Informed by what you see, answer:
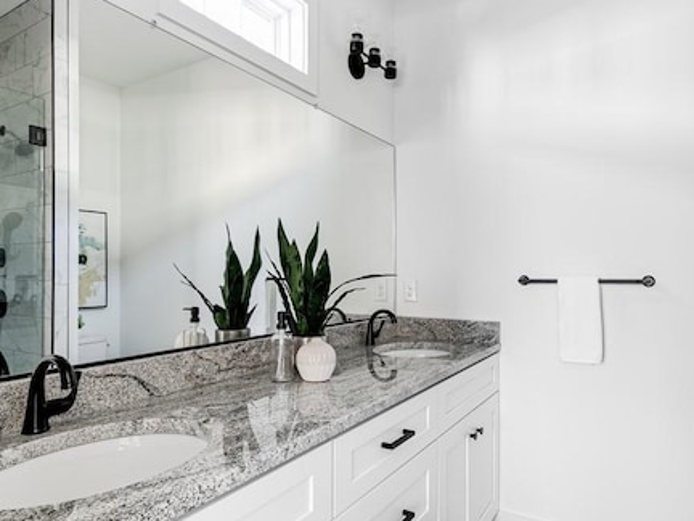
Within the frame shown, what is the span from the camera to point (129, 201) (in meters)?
1.31

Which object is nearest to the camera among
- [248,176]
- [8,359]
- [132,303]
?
[8,359]

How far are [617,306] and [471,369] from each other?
672 millimetres

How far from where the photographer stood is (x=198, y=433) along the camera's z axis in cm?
101

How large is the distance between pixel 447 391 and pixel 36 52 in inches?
58.5

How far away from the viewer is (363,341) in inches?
90.8

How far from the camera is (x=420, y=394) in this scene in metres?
1.44

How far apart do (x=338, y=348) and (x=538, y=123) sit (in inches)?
53.3

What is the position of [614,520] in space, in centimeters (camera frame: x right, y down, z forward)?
(110, 107, 188)

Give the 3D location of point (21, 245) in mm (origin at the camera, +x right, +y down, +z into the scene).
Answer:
(-702, -33, 1071)

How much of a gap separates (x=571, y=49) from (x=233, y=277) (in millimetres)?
1734

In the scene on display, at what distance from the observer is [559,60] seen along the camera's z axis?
2.06 meters

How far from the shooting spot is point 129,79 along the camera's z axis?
131cm

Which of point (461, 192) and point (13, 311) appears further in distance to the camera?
point (461, 192)

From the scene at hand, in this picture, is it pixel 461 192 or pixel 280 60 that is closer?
pixel 280 60

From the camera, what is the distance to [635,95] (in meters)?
1.89

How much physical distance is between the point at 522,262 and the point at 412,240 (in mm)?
575

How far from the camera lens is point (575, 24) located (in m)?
2.03

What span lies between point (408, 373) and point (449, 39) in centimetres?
172

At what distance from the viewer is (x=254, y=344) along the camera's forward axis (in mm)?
1648

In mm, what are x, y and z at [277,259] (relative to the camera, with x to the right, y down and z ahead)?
(-253, -2, 1775)

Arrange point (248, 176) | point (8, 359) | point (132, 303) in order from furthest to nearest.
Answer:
point (248, 176), point (132, 303), point (8, 359)

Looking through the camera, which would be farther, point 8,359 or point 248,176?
point 248,176
